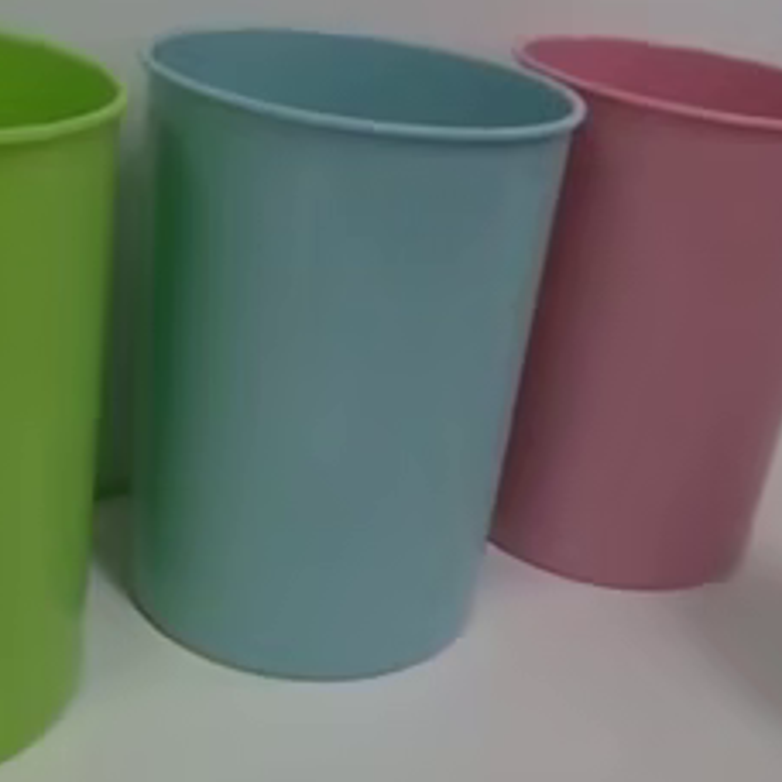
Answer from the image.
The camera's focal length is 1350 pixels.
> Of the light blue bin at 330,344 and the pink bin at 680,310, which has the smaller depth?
The light blue bin is closest.
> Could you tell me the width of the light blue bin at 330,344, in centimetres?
The light blue bin at 330,344: about 14.1 centimetres.
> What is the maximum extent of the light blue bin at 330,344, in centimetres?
around 26.9 centimetres
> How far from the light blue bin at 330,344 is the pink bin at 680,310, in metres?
Around 0.178 metres.
